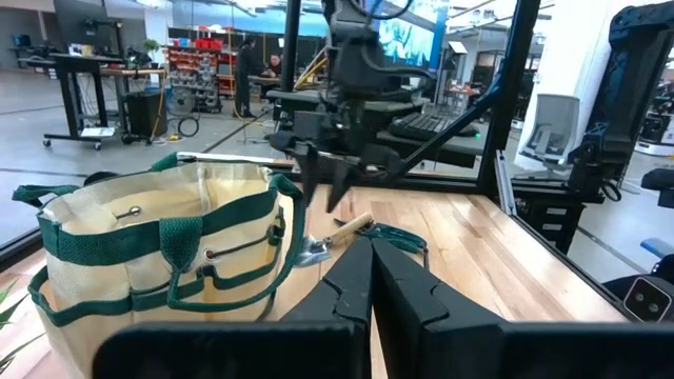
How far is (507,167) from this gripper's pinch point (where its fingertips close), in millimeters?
680

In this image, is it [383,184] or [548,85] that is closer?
[383,184]

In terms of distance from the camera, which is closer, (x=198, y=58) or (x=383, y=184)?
(x=383, y=184)

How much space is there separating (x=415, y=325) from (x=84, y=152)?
3.560m

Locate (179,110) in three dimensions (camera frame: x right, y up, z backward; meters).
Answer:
(-1.874, 0.967, -3.965)

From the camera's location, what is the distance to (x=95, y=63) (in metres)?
3.014

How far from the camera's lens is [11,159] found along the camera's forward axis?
8.450ft

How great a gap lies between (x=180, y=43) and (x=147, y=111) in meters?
0.960

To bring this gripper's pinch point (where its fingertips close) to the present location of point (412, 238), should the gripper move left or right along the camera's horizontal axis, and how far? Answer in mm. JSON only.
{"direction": "right", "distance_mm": 100}

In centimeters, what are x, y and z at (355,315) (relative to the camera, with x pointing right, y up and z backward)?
(0.3, -2.1, -5.9)

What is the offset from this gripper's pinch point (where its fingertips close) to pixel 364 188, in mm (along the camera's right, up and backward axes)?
(42, 27, -603)

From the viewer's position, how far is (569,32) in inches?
116.57

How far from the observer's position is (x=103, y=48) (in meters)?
3.201

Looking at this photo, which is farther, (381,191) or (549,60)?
(549,60)

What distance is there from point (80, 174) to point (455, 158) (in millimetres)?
2717

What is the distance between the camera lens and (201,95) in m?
4.023

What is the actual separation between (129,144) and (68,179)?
87.4 centimetres

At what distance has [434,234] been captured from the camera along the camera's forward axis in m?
0.556

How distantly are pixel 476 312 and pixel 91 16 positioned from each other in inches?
163.33

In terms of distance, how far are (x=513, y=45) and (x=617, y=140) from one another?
36.3 cm

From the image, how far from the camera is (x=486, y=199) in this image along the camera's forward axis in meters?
0.711

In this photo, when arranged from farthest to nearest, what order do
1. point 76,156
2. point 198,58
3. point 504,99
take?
point 198,58, point 76,156, point 504,99

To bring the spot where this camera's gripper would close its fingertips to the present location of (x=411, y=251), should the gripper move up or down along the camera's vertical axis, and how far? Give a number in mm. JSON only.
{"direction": "down", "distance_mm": 65}

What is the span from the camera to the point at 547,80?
3143 mm

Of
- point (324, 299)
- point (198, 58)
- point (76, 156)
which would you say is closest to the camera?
point (324, 299)

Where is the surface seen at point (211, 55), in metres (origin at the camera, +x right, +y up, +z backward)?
(-1.497, 1.598, -3.941)

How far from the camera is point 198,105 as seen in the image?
4.036 m
